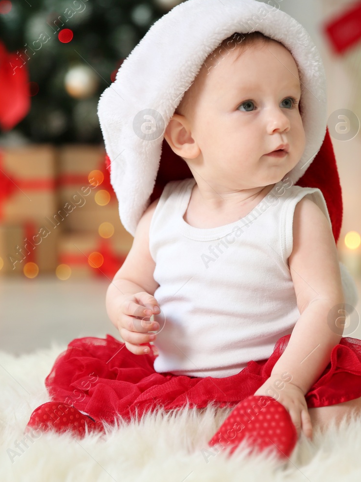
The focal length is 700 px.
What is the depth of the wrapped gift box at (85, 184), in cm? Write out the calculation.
Edge pixels: (91, 145), (91, 233)
Actual size ~ 32.1 cm
Size in the image = 233 - 145 = 88 px
Distance = focal length * actual size / size in the image = 700 * 32.1 / 88 = 255.3 cm
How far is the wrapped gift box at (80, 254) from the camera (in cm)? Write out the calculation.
Edge pixels: (58, 250), (129, 249)
Actual size ~ 25.4 cm
Size in the image = sqrt((129 - 58)**2 + (250 - 249)**2) = 71 px
Distance = focal length * actual size / size in the image = 700 * 25.4 / 71 = 250.4 cm
